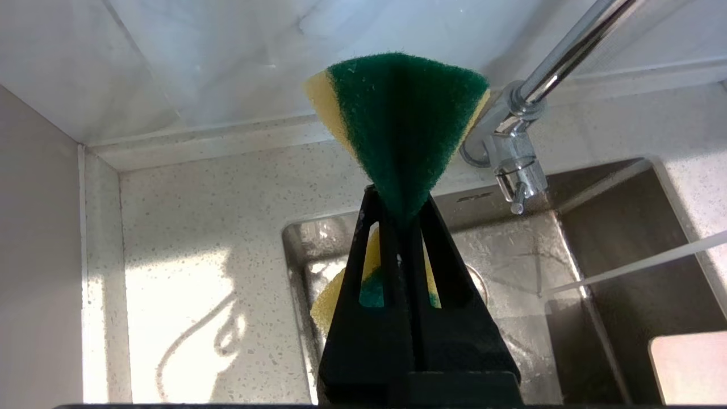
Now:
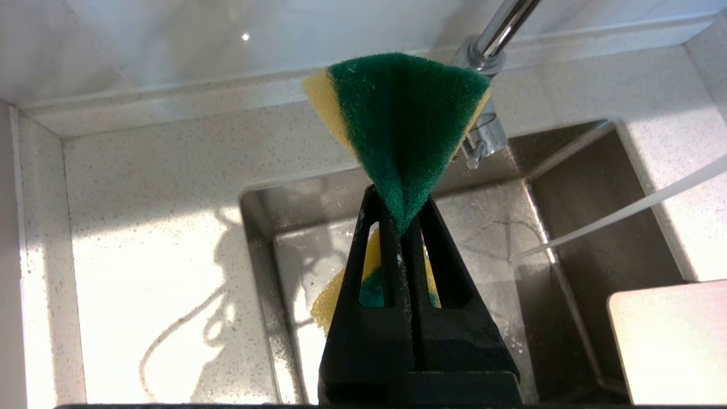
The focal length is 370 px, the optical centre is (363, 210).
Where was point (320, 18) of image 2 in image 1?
hidden
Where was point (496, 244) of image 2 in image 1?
[526, 277]
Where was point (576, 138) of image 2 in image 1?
[610, 175]
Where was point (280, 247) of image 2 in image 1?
[311, 276]
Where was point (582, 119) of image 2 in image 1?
[618, 157]
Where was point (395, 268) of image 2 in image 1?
on the gripper
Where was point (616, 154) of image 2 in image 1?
[653, 193]
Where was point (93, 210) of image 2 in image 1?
[145, 241]
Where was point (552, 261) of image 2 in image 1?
[583, 296]
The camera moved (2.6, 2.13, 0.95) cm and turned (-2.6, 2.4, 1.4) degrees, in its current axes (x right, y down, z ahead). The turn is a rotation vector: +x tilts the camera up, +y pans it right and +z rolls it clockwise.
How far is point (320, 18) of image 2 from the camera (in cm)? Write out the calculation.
Same point in image 1: hidden, so can't triangulate
Depth by eye ≈ 33.1 cm
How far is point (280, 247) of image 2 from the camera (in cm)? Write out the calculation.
Same point in image 1: (311, 276)
Lens distortion: small
With the camera's turn undone = (311, 276) rotated by (2.6, -2.4, -1.4) degrees = (297, 261)
Disparity in x = 297 − 280 = 17 px
Pixels from centre = 297 − 363 = -66 px
Depth = (focal length × move right − pixels from centre × move ahead) ÷ disparity = (370 × 2.6 − (-66) × 0.95) ÷ 17 = (962 − (-62.7)) ÷ 17 = 1024.7 ÷ 17 = 60.3 cm
